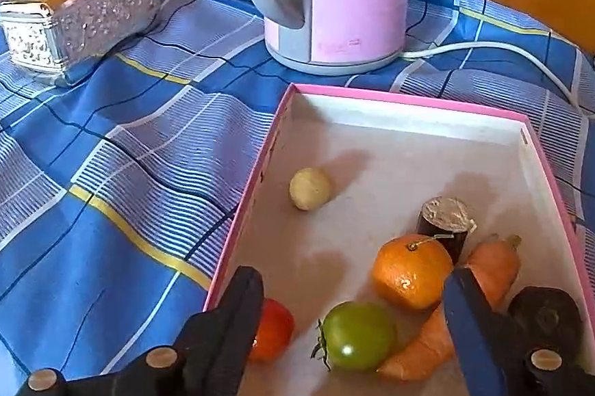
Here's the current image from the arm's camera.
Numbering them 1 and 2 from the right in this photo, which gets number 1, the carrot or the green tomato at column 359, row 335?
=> the carrot
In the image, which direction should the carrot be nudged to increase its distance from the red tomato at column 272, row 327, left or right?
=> right
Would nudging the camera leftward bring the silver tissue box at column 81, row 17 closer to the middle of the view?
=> yes
